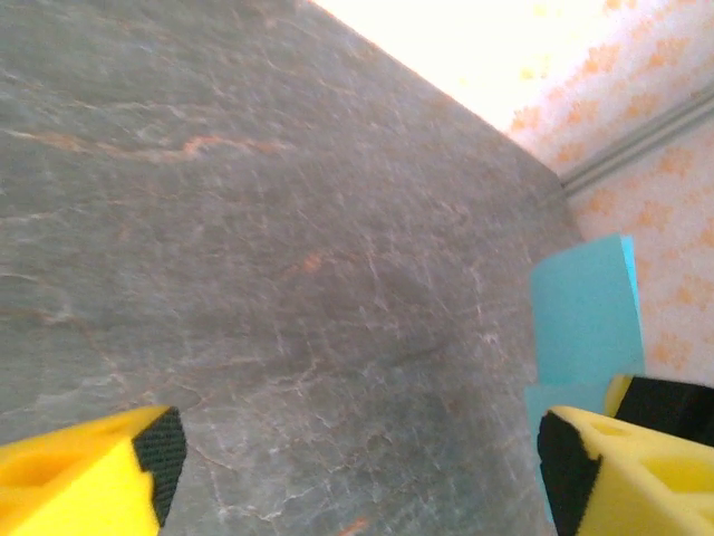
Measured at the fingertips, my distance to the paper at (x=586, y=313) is 26.9 centimetres.
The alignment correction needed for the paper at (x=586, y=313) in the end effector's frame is 16.1 centimetres to the right and 9.0 centimetres down.
